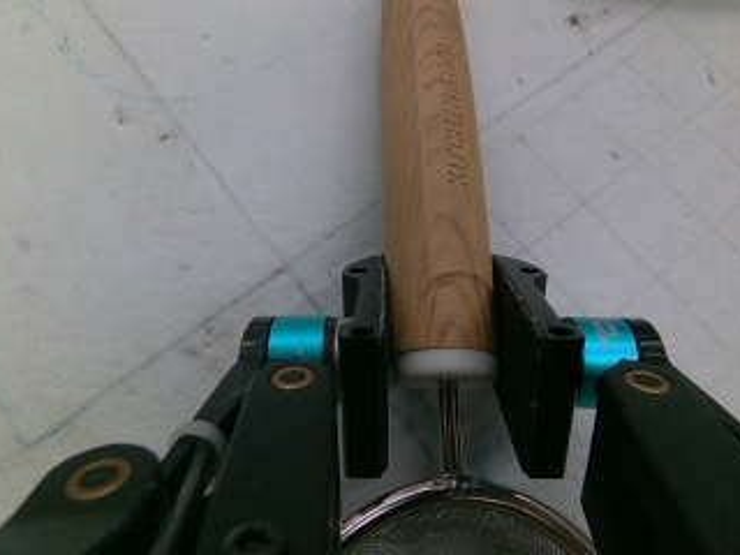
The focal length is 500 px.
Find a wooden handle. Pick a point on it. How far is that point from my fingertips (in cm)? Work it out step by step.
Where the fingertips would meet: pixel (433, 310), depth ≈ 11.4 cm
Wooden handle: pixel (440, 262), depth ≈ 8.7 cm
Ahead = object depth − fingertip depth = 8.7 − 11.4 = -2.7 cm
Right of the fingertips ≈ -0.1 cm
Down from the fingertips ≈ -1.0 cm
Straight-line distance = √(ahead² + right² + down²) = √((-2.7)² + (-0.1)² + (-1.0)²) = 2.9 cm
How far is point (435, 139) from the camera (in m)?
0.094
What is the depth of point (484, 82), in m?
0.134
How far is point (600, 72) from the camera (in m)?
0.135
